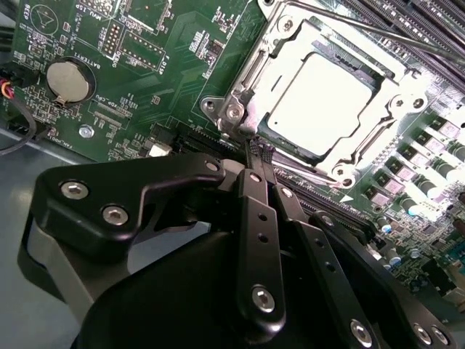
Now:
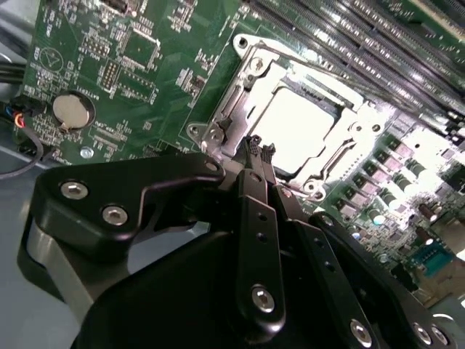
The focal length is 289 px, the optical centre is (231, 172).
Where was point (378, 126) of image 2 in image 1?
[420, 101]
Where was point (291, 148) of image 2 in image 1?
[321, 126]
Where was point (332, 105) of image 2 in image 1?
[370, 76]
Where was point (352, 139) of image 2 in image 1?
[391, 116]
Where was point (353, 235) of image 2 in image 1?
[383, 227]
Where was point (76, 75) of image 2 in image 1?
[73, 38]
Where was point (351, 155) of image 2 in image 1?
[387, 135]
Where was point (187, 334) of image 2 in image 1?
on the gripper
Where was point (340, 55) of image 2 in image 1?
[384, 13]
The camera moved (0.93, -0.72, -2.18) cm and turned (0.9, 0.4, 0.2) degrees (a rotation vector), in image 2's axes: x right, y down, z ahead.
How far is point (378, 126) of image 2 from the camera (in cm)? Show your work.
Match in image 1: (420, 101)
Lens distortion: small
With the camera's turn undone = (420, 101) rotated by (-0.9, -0.4, -0.2) degrees = (416, 105)
Parallax in x = 416 - 378 = 38 px
Pixels from centre = 416 - 231 = 185 px
Depth = (focal length · move right - pixels from centre · move ahead) / parallax = (289 · 0.93 - 185 · (-2.18)) / 38 = (268.77 - (-403.3)) / 38 = 672.07 / 38 = 17.7 cm
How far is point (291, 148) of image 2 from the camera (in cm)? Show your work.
Match in image 1: (321, 126)
Lens distortion: small
With the camera's turn undone = (321, 126) rotated by (-0.9, -0.4, -0.2) degrees = (318, 130)
Parallax in x = 318 - 291 = 27 px
Pixels from centre = 318 - 231 = 87 px
Depth = (focal length · move right - pixels from centre · move ahead) / parallax = (289 · 0.93 - 87 · (-2.18)) / 27 = (268.77 - (-189.66)) / 27 = 458.43 / 27 = 17.0 cm
